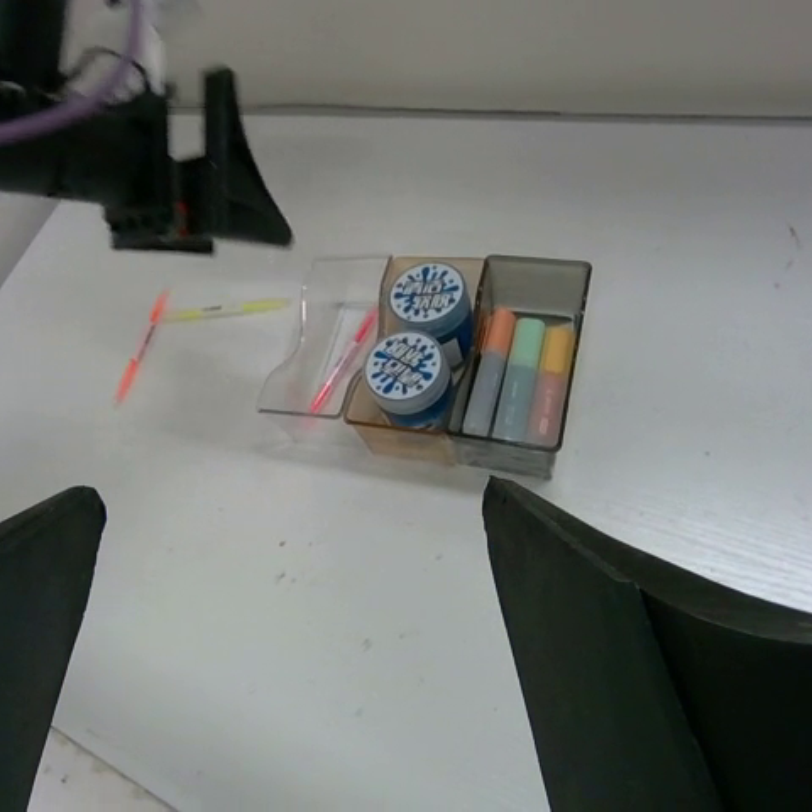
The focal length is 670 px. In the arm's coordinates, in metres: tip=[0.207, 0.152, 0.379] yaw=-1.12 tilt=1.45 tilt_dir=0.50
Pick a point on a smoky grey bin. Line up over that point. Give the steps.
Smoky grey bin: at (540, 266)
Going straight down, the gripper lands at: (495, 716)
Offset right in the picture ≈ 0.089 m
Offset up in the picture ≈ 0.307 m
Picture right, in the arm's axes = (cos(yaw), sin(yaw)) = (cos(-1.12), sin(-1.12)) = (0.436, -0.900)
Picture up, in the arm's axes = (-sin(yaw), cos(yaw)) = (0.900, 0.436)
Move = offset right * picture right + offset up * picture up = 0.089 * (0.436, -0.900) + 0.307 * (0.900, 0.436) = (0.315, 0.054) m
New position = tip + move = (0.207, 0.152) + (0.315, 0.054) = (0.522, 0.206) m
Distance to move = sqrt(0.315^2 + 0.054^2) = 0.320 m
Lined up before moving (within 0.02 m)? 0.320 >= 0.02, so no
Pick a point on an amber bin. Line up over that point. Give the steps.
Amber bin: at (393, 432)
Going straight down, the gripper lands at: (495, 716)
Offset right in the picture ≈ -0.039 m
Offset up in the picture ≈ 0.188 m
Picture right, in the arm's axes = (cos(yaw), sin(yaw)) = (cos(-1.12), sin(-1.12)) = (0.436, -0.900)
Picture up, in the arm's axes = (-sin(yaw), cos(yaw)) = (0.900, 0.436)
Move = offset right * picture right + offset up * picture up = -0.039 * (0.436, -0.900) + 0.188 * (0.900, 0.436) = (0.152, 0.117) m
New position = tip + move = (0.207, 0.152) + (0.152, 0.117) = (0.359, 0.269) m
Distance to move = sqrt(0.152^2 + 0.117^2) = 0.192 m
Lined up before moving (within 0.02 m)? 0.192 >= 0.02, so no
